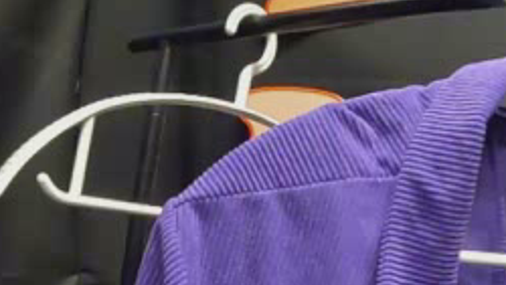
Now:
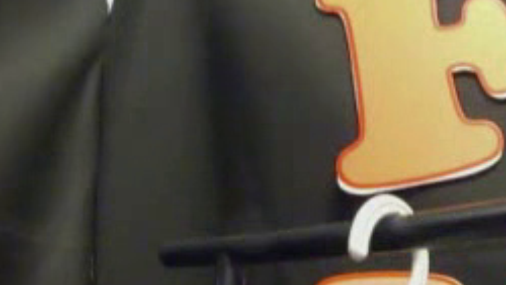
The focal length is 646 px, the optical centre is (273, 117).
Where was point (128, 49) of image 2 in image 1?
out of view
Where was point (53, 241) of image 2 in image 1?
[51, 56]
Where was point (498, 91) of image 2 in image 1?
out of view
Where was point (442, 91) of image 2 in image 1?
out of view
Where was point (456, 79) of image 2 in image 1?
out of view
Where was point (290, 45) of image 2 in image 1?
out of view
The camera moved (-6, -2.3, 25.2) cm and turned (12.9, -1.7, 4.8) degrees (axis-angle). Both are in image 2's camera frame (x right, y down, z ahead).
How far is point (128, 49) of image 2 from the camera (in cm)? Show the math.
In image 1: out of view, so can't triangulate
Depth by eye ≈ 84.8 cm
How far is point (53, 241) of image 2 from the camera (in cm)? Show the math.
In image 1: (51, 56)
Lens distortion: too large to triangulate
Depth by eye ≈ 65.9 cm
